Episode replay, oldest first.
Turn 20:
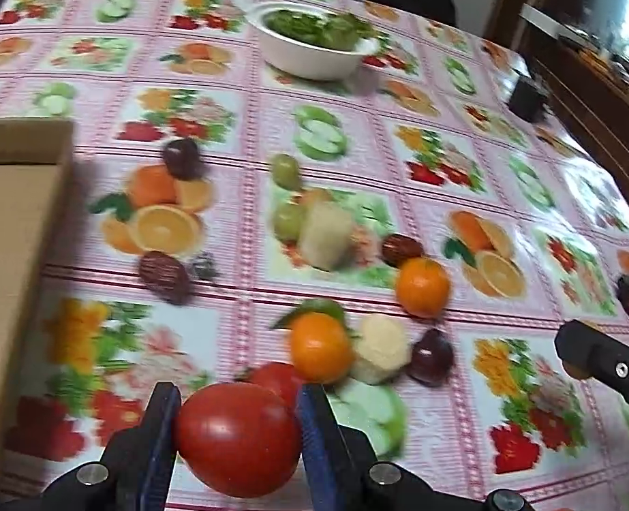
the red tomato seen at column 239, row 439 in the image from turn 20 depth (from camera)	9.5 cm
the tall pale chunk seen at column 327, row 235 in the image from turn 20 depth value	24.2 cm
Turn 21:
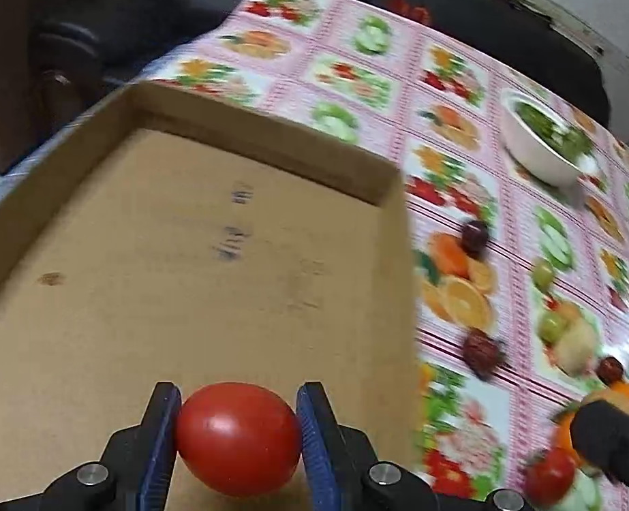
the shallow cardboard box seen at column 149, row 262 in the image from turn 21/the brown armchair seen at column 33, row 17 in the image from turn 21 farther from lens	The brown armchair
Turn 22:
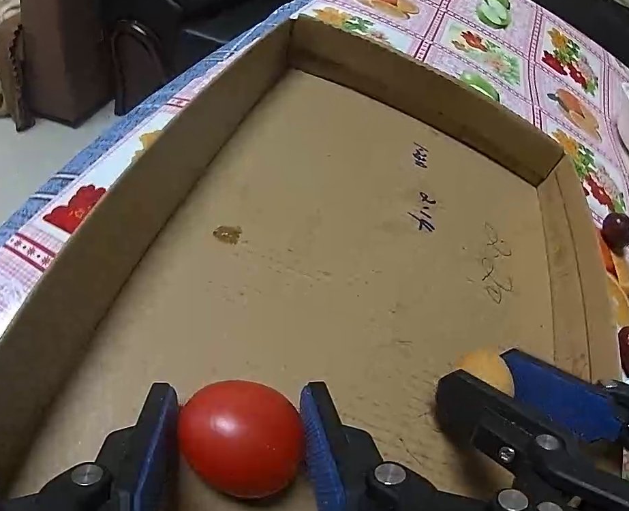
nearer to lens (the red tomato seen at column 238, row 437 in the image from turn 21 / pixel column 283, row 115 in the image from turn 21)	The red tomato seen at column 238, row 437 in the image from turn 21
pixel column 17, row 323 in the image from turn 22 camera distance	8.8 cm
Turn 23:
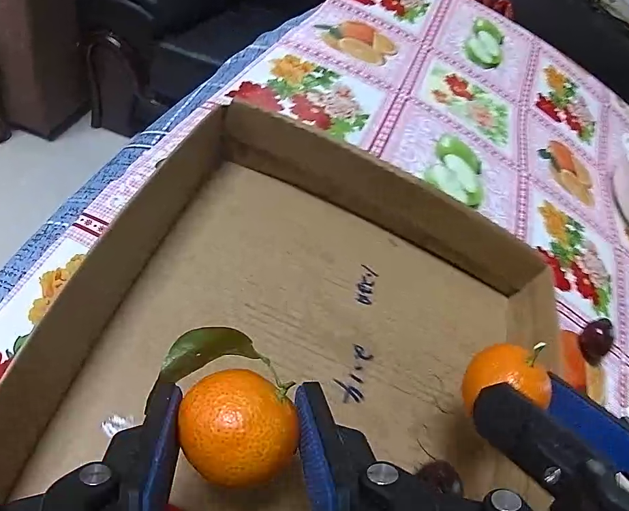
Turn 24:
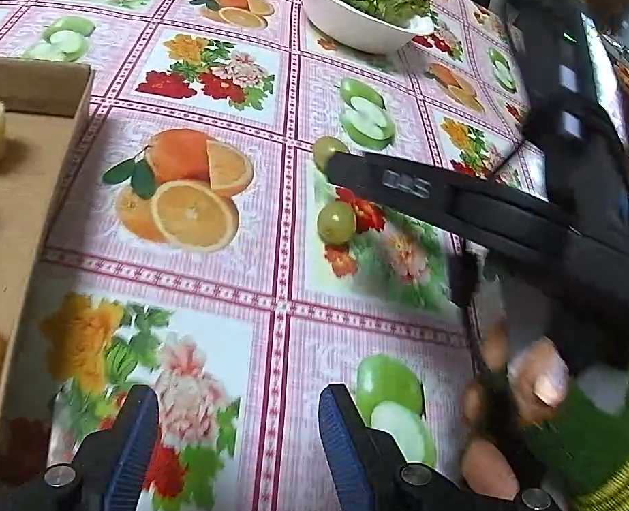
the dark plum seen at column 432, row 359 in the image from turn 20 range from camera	21.1 cm
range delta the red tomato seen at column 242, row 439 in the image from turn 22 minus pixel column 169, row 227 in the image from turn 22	-6.7 cm
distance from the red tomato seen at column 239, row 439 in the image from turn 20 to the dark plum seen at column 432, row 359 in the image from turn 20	14.1 cm
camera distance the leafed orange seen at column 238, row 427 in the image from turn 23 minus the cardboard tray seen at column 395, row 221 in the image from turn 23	-13.3 cm
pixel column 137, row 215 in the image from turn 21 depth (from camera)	22.7 cm
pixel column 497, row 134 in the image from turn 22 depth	25.4 cm
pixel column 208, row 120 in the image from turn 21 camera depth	28.2 cm
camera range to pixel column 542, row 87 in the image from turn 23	41.6 cm
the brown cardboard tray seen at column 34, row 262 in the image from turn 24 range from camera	12.8 cm
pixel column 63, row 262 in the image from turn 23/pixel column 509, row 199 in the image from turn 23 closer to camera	Pixel column 63, row 262 in the image from turn 23
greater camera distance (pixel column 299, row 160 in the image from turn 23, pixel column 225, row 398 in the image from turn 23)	Pixel column 299, row 160 in the image from turn 23
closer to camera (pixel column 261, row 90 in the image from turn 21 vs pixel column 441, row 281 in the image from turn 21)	Pixel column 441, row 281 in the image from turn 21
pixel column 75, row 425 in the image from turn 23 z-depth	12.8 cm
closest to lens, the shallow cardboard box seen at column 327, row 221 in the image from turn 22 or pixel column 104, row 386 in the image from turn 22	Pixel column 104, row 386 in the image from turn 22
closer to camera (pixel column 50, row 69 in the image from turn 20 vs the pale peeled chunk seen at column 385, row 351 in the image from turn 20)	The pale peeled chunk seen at column 385, row 351 in the image from turn 20
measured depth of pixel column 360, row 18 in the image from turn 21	51.6 cm
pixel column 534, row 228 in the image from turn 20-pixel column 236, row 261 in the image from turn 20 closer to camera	Pixel column 236, row 261 in the image from turn 20
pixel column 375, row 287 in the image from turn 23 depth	20.8 cm
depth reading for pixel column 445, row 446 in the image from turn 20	19.6 cm
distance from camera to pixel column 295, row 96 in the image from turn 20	39.9 cm
